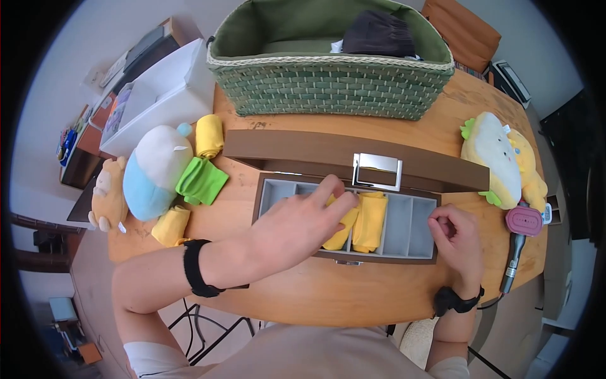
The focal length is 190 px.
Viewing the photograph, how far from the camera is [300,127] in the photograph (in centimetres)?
36.7

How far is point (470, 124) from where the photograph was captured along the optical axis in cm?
29.5

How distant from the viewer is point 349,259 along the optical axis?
0.924ft

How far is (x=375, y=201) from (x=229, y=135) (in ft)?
0.694

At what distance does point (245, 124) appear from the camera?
376mm

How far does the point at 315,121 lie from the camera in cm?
36.0

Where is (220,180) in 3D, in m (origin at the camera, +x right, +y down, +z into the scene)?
(-0.167, -0.034, 0.344)

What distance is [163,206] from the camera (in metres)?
0.302

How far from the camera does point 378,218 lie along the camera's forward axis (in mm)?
272

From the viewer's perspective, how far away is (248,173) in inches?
14.06

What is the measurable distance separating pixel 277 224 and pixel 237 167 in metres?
0.205

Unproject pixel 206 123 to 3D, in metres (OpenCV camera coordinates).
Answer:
(-0.209, -0.155, 0.343)

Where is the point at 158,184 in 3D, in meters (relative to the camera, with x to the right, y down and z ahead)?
(-0.277, -0.026, 0.281)

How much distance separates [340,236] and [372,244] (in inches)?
2.07

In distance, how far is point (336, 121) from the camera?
35.3cm

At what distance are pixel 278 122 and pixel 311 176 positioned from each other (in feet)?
0.507
